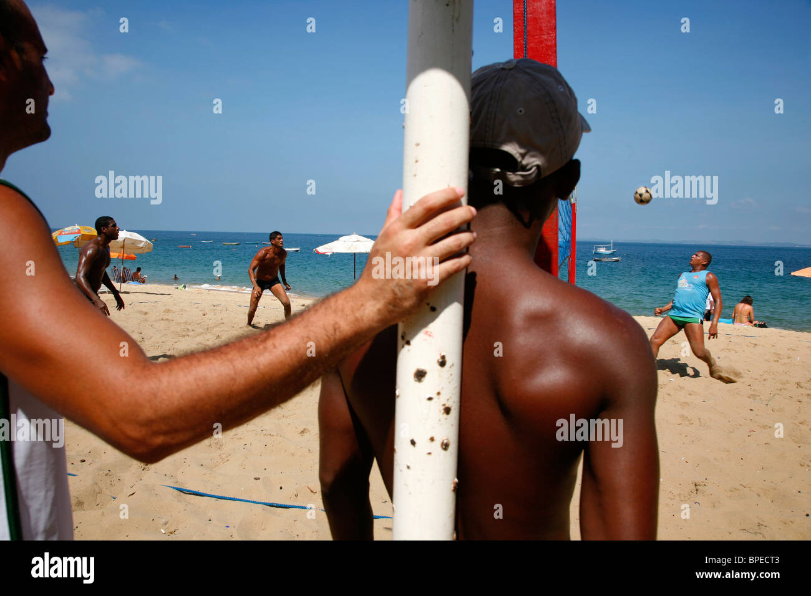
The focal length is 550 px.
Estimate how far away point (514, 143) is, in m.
0.989
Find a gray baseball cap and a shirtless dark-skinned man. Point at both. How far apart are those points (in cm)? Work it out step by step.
Gray baseball cap: pixel (526, 118), depth ~ 98.2 cm
Shirtless dark-skinned man: pixel (529, 356), depth ~ 97.7 cm
Difference across the image ~ 42.9 cm
Depth difference = 98.2 - 97.7 = 0.5 cm
Total distance = sqrt(difference across the image**2 + depth difference**2) = sqrt(42.9**2 + 0.5**2) = 42.9 cm
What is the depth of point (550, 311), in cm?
98.0
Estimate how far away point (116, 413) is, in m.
0.774
